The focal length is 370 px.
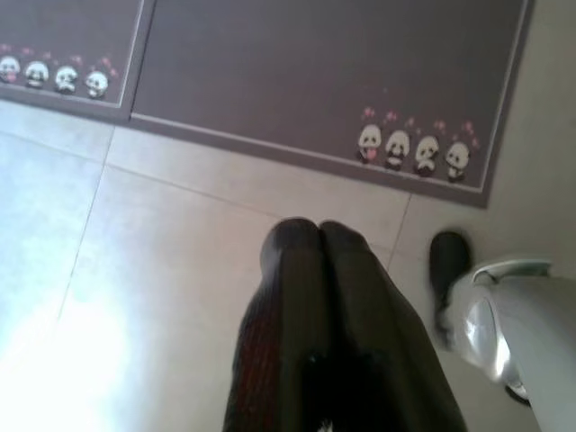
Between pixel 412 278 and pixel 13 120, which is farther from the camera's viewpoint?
pixel 13 120

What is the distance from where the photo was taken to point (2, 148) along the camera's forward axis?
74.5 cm

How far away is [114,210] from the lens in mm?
714

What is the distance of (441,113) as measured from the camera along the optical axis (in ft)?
2.041

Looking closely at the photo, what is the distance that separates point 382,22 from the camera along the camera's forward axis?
0.636 metres

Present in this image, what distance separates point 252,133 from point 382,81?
24.7cm

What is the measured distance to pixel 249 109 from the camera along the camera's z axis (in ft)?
2.186

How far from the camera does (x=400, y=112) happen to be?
24.84 inches

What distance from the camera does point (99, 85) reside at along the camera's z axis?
70.8 cm

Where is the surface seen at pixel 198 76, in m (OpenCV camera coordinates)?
(-0.172, -0.258, 0.680)

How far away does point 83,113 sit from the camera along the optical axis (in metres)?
0.715

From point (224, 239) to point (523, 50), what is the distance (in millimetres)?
610

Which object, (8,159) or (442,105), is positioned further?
(8,159)

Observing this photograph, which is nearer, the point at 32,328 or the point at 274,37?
the point at 274,37

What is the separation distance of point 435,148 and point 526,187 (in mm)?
165

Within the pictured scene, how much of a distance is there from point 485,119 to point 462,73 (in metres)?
0.088

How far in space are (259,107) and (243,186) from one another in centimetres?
14.7

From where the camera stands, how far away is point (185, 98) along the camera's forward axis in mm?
684

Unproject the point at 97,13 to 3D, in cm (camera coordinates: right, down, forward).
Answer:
(-37.7, -39.3, 70.9)

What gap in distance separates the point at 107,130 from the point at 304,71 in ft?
1.304

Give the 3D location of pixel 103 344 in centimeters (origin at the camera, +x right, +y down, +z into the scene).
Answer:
(-37.1, 25.5, 71.9)
